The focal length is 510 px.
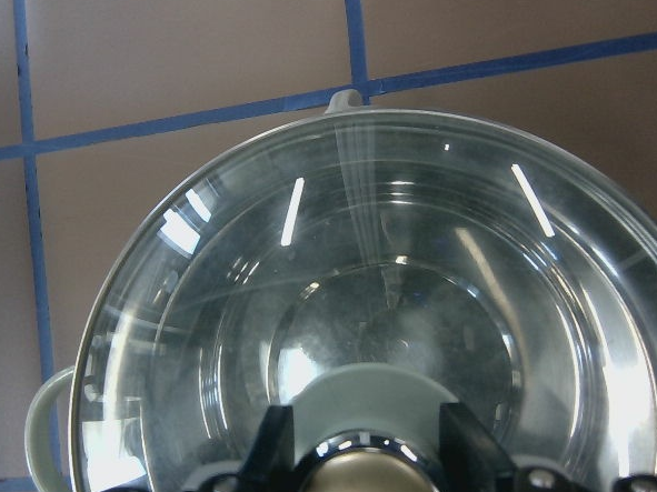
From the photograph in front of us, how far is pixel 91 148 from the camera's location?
0.360m

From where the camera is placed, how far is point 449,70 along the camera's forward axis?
31.5 cm

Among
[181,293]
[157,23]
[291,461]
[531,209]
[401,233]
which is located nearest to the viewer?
[291,461]

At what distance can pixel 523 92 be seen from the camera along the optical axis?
30.6 cm

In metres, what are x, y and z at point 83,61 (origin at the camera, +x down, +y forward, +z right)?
(-0.131, 0.363, -0.174)

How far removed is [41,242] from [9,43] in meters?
0.150

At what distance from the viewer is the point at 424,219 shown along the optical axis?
25.5 centimetres

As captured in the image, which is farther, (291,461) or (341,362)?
(341,362)

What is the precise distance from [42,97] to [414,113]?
0.987 feet

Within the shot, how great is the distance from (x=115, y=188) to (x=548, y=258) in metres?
0.281

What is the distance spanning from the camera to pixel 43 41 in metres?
0.370

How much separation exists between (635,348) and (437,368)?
0.341ft

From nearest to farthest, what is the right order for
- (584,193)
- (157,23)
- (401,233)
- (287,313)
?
(584,193) < (401,233) < (287,313) < (157,23)

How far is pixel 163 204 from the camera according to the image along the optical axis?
0.667 ft

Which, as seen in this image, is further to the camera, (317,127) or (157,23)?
(157,23)

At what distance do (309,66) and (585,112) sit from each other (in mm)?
171

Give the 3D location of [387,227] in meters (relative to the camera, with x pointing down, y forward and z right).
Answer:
(-0.010, 0.265, 0.030)

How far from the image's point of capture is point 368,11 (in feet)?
1.066

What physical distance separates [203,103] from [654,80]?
0.277 meters

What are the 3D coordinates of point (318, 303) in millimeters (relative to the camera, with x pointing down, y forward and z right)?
(32, 289, -6)

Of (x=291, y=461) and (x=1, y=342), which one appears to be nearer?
(x=291, y=461)

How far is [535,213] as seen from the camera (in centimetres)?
21.1

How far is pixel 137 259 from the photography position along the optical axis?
208 mm
